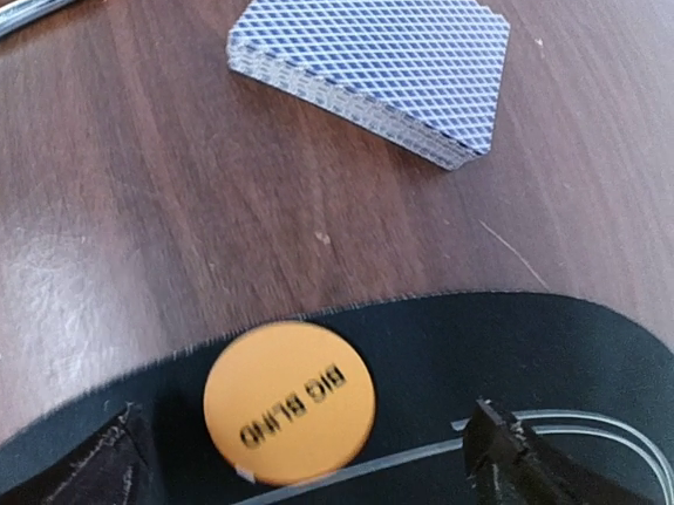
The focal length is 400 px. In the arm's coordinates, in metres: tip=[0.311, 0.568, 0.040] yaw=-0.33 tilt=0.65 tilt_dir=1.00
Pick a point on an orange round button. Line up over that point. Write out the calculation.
Orange round button: at (290, 390)
Where the gripper would land: (304, 422)
Gap right in the image: about -0.005 m
Gap up in the image: about 0.010 m
Image right, in the arm's axes = (cos(yaw), sin(yaw)) = (cos(-0.33), sin(-0.33)) = (0.946, -0.324)
Image up, in the arm's axes = (-sin(yaw), cos(yaw)) = (0.324, 0.946)
Move = gap right * image right + gap up * image up = -0.005 * (0.946, -0.324) + 0.010 * (0.324, 0.946) = (-0.001, 0.011) m
New position = tip + move = (0.311, 0.568) + (-0.001, 0.011) = (0.310, 0.579) m
Distance to move = sqrt((-0.001)^2 + 0.011^2) = 0.011 m
Lined up before the move (within 0.02 m)? 0.011 < 0.02, so yes
